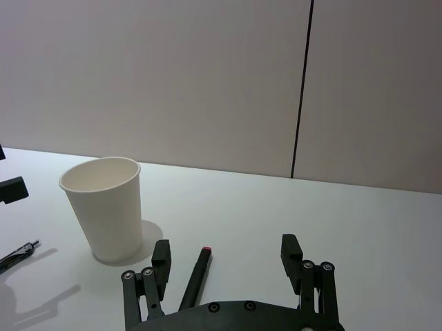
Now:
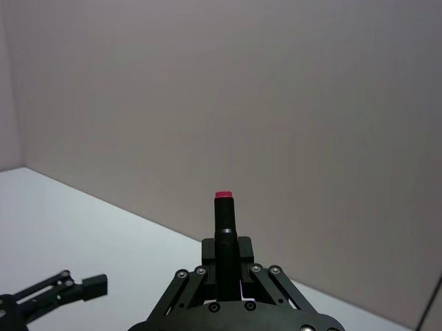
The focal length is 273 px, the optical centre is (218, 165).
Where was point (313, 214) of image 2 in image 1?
[200, 106]
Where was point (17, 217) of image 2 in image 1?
out of view
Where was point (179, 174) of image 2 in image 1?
[86, 102]
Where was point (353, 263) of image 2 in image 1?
[238, 138]
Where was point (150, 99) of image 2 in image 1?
[35, 34]
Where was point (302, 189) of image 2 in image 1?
[187, 87]
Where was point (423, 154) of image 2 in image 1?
[260, 33]
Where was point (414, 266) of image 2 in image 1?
[276, 127]
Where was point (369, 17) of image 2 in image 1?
out of view
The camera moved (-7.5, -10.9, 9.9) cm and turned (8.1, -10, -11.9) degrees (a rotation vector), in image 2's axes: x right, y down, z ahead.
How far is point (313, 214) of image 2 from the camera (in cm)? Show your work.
Same point in image 1: (200, 106)
Lens distortion: small
Without the rotation = (200, 106) rotated by (-8.1, 10, 11.9) degrees = (256, 148)
Shift in y = 148 - 214 = -66 px
Pixels from centre = 148 - 165 = -17 px
Depth = (focal length * move down - pixels from centre * move ahead) / shift = (273 * (-10.9) - (-17) * 9.9) / (-66) = (-2975.7 - (-168.3)) / (-66) = -2807.4 / (-66) = 42.5 cm
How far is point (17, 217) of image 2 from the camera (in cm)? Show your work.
Same point in image 1: out of view, so can't triangulate
Depth ~ 53.5 cm
